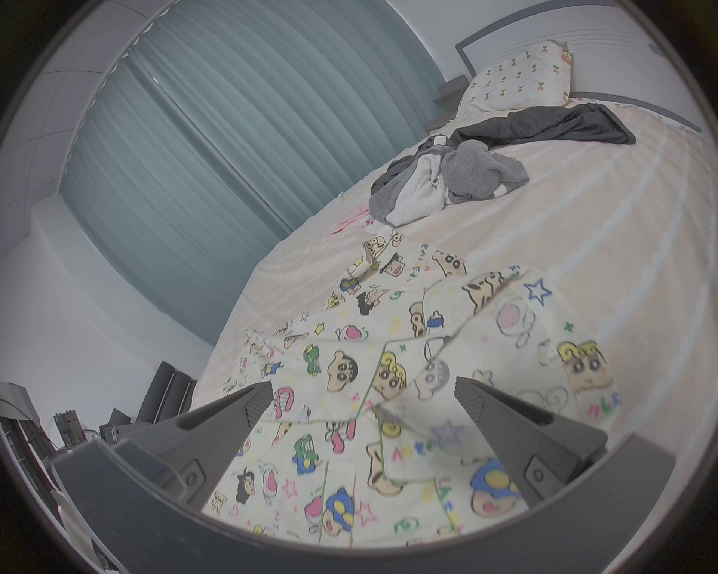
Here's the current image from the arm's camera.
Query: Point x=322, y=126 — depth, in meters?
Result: It's about 1.075 meters away.
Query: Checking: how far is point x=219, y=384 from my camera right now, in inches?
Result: I'd estimate 17.6 inches.
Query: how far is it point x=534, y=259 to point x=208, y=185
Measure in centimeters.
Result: About 176.2 centimeters.
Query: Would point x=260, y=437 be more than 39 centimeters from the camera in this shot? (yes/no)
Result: No
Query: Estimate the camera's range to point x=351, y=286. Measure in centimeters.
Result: Its depth is about 33.1 centimeters.
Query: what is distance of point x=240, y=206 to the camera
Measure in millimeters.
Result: 1253 millimeters from the camera.
